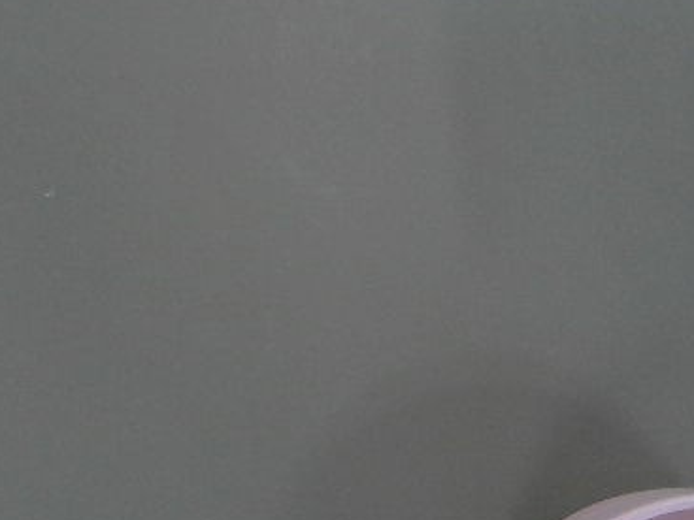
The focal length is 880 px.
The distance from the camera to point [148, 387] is 0.27 meters.
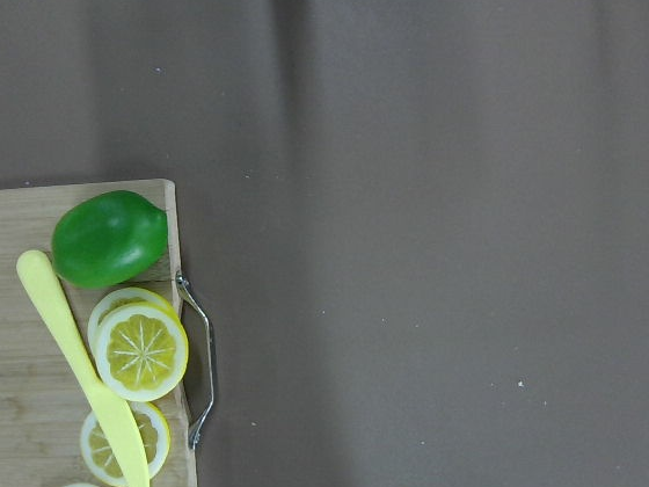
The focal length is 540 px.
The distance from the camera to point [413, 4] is 0.34 meters.
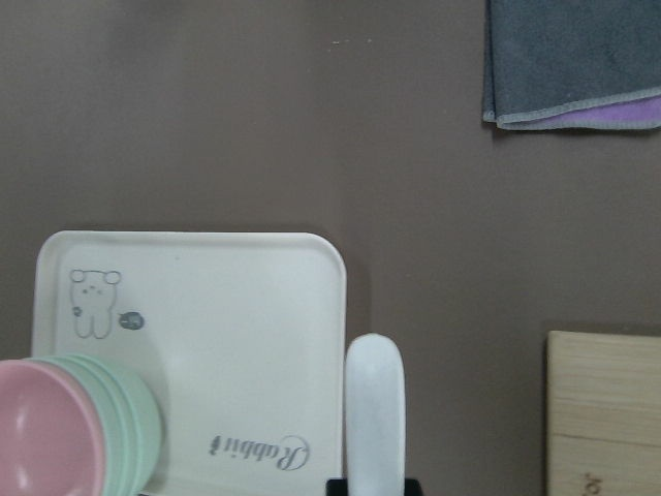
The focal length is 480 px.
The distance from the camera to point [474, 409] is 0.33 meters.
